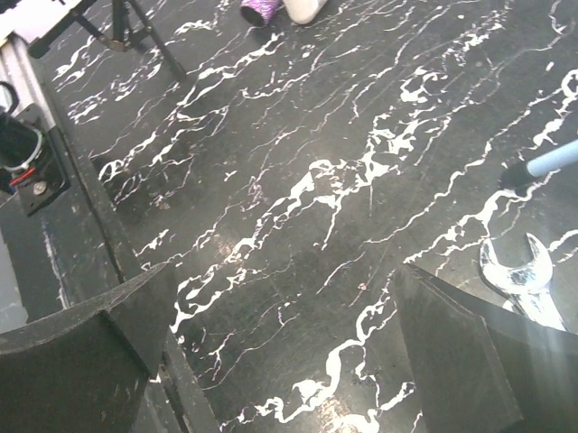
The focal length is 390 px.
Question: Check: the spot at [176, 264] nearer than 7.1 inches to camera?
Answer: no

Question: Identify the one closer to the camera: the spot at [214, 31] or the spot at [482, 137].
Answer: spot at [482, 137]

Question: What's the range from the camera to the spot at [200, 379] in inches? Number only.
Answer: 13.3

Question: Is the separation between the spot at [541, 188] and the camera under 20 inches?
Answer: yes

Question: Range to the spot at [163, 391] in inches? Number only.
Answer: 13.7

